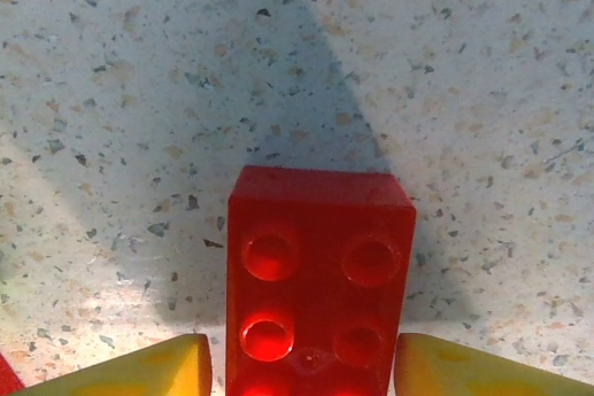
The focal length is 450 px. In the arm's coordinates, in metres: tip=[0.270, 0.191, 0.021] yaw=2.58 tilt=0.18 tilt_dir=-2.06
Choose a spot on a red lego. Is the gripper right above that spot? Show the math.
Red lego: pixel (317, 302)
Where the gripper would land: (302, 357)
Error right in the image: about 0.004 m
Error up in the image: about 0.019 m
Image right, in the arm's axes = (cos(yaw), sin(yaw)) = (cos(2.58), sin(2.58)) = (-0.846, 0.533)
Image up, in the arm's axes = (-sin(yaw), cos(yaw)) = (-0.533, -0.846)
Move = error right * image right + error up * image up = 0.004 * (-0.846, 0.533) + 0.019 * (-0.533, -0.846) = (-0.014, -0.014) m
Target = tip + move = (0.270, 0.191) + (-0.014, -0.014) = (0.256, 0.177) m
Length of the move = sqrt((-0.014)^2 + (-0.014)^2) = 0.01980 m
Lined up (within 0.02 m)? 0.01980 < 0.02, so yes
